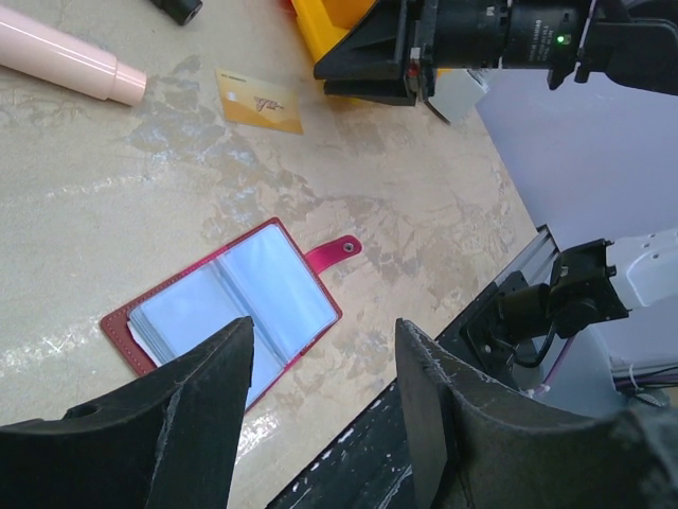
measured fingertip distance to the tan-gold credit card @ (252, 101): 298 mm
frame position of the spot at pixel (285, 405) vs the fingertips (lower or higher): lower
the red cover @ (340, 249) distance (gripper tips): 240 mm
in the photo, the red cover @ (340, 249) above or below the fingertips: above
